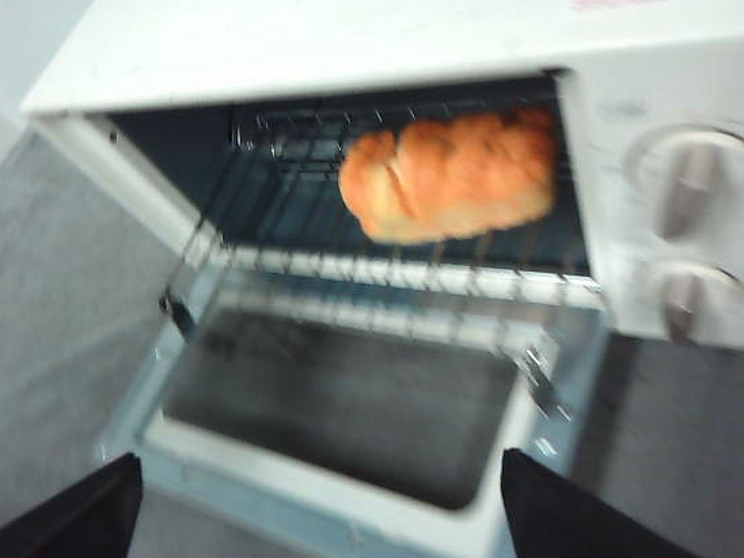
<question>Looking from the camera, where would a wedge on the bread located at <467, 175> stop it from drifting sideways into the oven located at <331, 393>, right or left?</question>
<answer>left</answer>
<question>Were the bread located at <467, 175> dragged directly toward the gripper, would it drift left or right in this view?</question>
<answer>left</answer>
